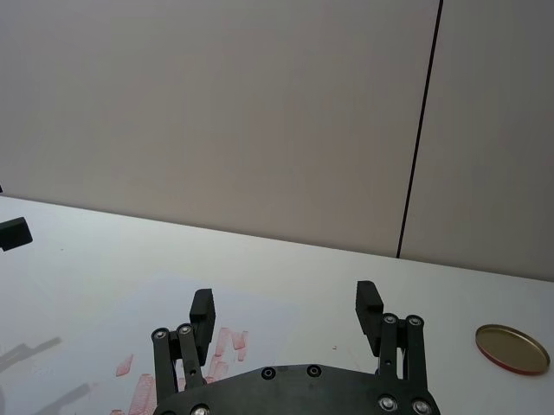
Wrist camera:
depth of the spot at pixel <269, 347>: 14.5 in
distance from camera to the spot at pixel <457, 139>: 17.5 in
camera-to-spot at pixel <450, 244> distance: 19.8 in
